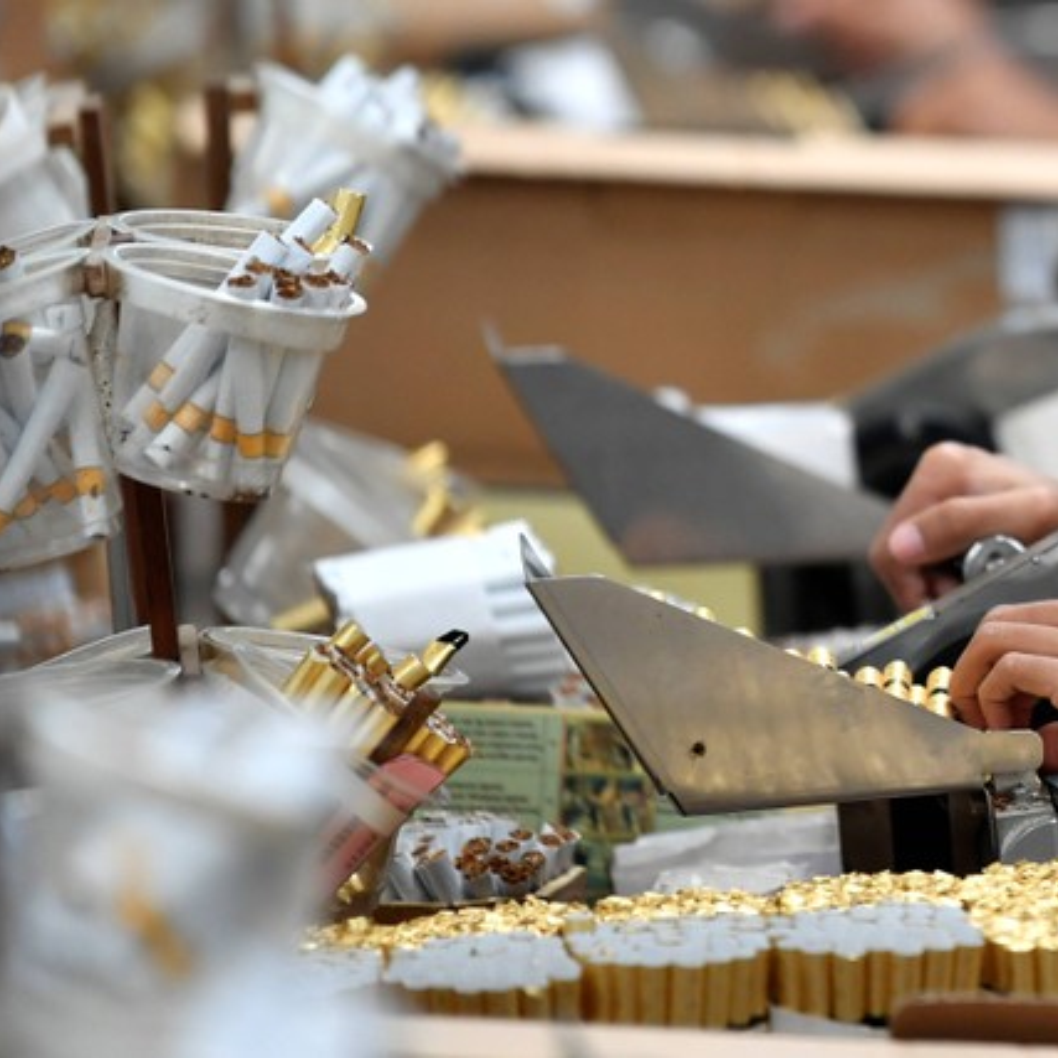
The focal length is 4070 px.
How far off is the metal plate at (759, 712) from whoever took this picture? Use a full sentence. In camera coordinates, the metal plate at (759, 712) has a depth of 148.9 centimeters.
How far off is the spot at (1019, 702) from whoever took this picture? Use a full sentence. In camera coordinates, the spot at (1019, 702) has a depth of 152.8 centimeters.
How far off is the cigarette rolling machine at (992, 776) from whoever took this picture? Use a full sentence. In camera coordinates, the cigarette rolling machine at (992, 776) has a depth of 149.6 centimeters.
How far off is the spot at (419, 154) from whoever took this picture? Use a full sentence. In camera coordinates, the spot at (419, 154) has a depth of 178.4 centimeters.
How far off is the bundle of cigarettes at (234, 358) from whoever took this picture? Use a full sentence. In camera coordinates, the bundle of cigarettes at (234, 358) has a depth of 142.3 centimeters.
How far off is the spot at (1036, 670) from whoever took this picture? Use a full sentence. In camera coordinates, the spot at (1036, 670) has a depth of 150.7 centimeters.
